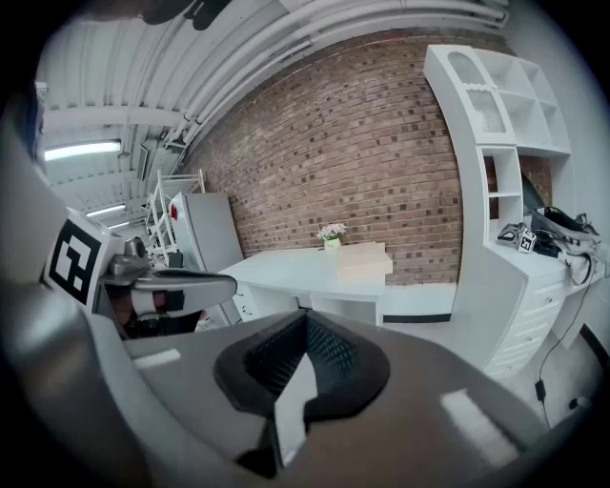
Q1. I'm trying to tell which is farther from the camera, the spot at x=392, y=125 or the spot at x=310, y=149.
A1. the spot at x=310, y=149

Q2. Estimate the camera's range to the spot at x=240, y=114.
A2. approx. 1.206m

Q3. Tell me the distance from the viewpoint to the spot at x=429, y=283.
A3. approx. 0.877m

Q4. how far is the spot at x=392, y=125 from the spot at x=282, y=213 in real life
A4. approx. 1.114m

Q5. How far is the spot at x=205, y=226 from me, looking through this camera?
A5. approx. 1.257m

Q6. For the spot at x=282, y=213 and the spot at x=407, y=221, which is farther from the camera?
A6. the spot at x=282, y=213

